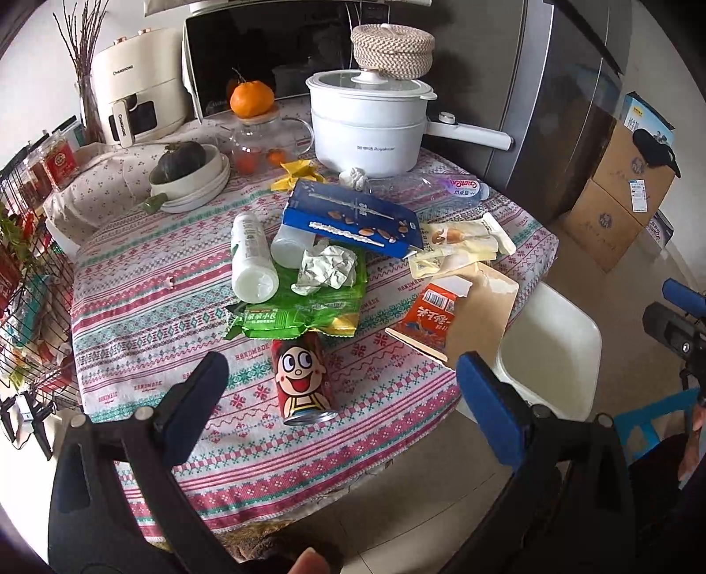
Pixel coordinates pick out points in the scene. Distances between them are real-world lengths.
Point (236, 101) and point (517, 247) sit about 47.5 cm from each other.
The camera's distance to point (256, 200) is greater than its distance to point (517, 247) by 6.7 cm.
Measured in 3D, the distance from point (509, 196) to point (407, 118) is 33.0 cm.
